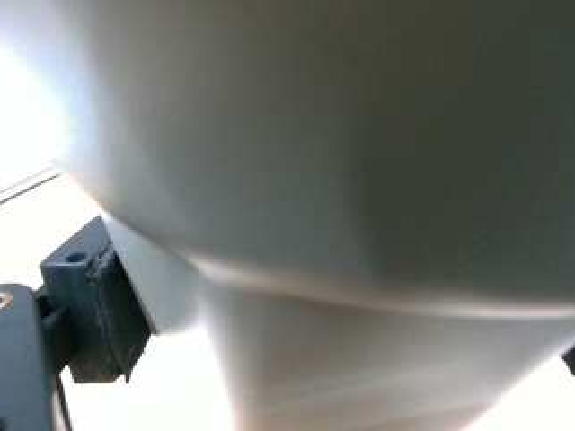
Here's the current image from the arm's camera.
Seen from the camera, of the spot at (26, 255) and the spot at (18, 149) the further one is the spot at (18, 149).
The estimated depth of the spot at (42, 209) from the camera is 19.2 cm.
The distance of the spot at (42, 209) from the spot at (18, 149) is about 3.4 cm.
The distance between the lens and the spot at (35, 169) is 19.7 cm.
